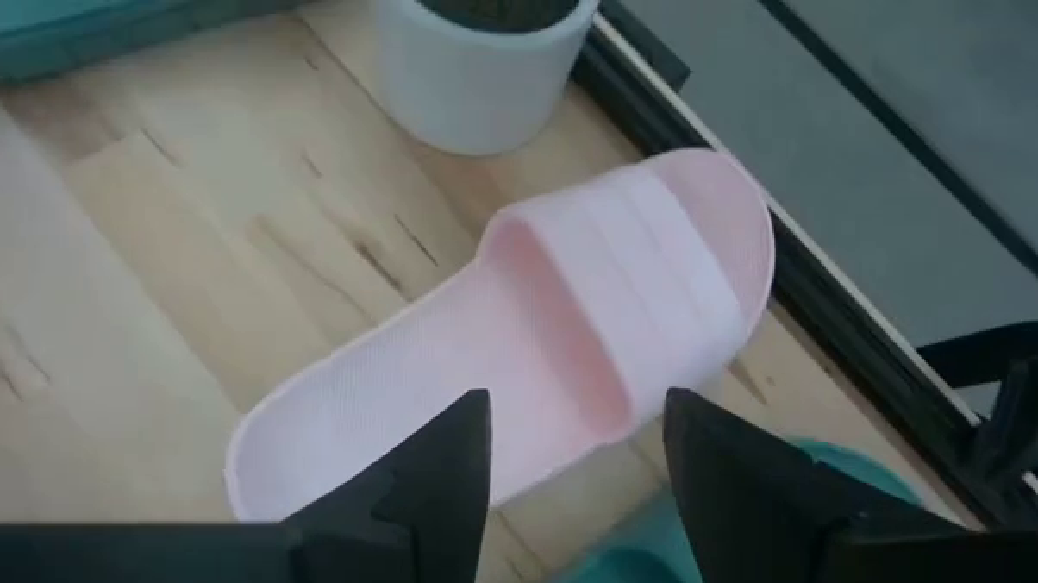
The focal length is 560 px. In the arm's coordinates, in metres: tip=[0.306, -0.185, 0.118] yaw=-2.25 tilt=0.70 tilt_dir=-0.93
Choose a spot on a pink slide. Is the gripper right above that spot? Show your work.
Pink slide: at (599, 311)
Going straight down, the gripper lands at: (486, 453)
Error right in the image ~ 0.030 m
Error up in the image ~ 0.044 m
Image right, in the arm's axes = (cos(yaw), sin(yaw)) = (cos(-2.25), sin(-2.25)) = (-0.628, -0.778)
Image up, in the arm's axes = (-sin(yaw), cos(yaw)) = (0.778, -0.628)
Move = error right * image right + error up * image up = 0.030 * (-0.628, -0.778) + 0.044 * (0.778, -0.628) = (0.015, -0.051) m
Goal = tip + move = (0.306, -0.185) + (0.015, -0.051) = (0.321, -0.236) m
Distance to move = sqrt(0.015**2 + (-0.051)**2) = 0.053 m
Lined up (within 0.02 m)? 0.053 >= 0.02, so no
